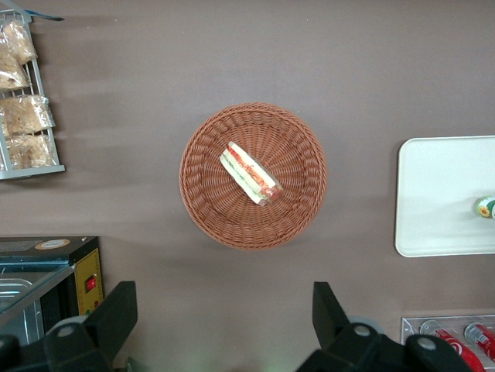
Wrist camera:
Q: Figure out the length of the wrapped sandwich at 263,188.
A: I'd guess 0.133 m.
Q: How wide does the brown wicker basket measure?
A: The brown wicker basket: about 0.276 m.
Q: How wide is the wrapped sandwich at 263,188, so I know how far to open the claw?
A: I'd put it at 0.053 m.
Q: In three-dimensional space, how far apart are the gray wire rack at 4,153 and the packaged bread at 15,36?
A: I get 0.220 m.
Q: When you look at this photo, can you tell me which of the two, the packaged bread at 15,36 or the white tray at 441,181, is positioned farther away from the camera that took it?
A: It's the white tray.
